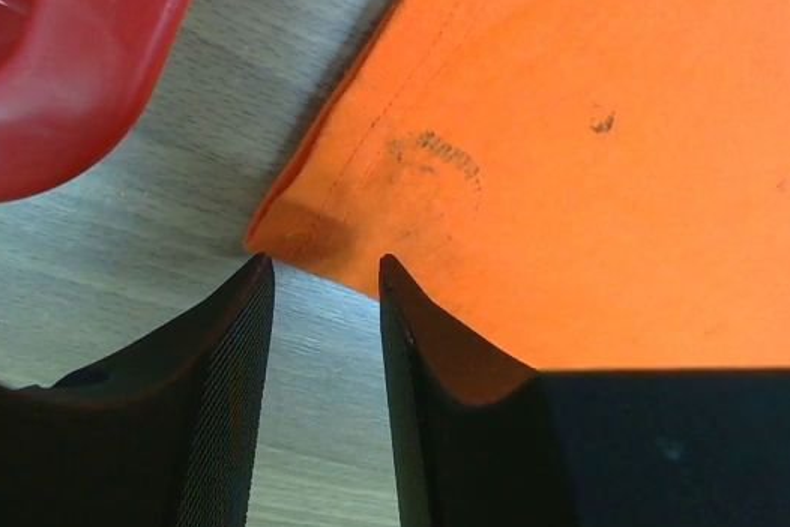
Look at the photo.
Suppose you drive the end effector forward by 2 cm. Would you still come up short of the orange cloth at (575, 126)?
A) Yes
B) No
A) Yes
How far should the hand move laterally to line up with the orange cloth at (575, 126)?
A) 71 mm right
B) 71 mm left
A) 71 mm right
